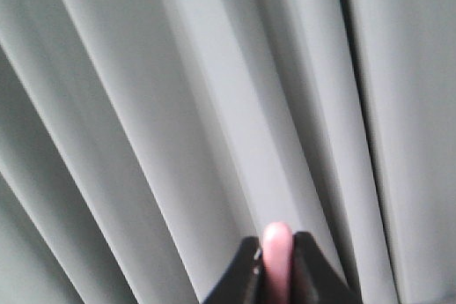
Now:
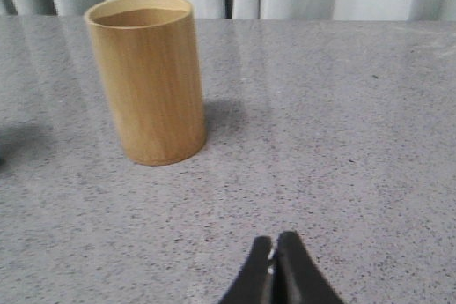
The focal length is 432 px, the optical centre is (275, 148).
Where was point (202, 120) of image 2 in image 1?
out of view
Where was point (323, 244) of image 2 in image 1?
out of view
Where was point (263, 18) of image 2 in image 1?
[406, 303]
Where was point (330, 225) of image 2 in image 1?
out of view
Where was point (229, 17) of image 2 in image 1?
out of view
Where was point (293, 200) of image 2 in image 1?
out of view
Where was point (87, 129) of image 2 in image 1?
out of view
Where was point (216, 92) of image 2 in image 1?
out of view
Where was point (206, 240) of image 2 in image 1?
out of view
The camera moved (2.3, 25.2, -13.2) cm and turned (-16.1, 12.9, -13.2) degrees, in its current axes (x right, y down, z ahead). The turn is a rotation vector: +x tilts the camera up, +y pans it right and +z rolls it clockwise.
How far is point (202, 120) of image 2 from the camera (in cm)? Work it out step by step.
Same point in image 1: out of view, so can't triangulate
Estimated depth ≈ 40.7 cm
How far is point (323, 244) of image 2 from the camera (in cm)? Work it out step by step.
Same point in image 1: out of view, so can't triangulate
Estimated depth ≈ 31.6 cm
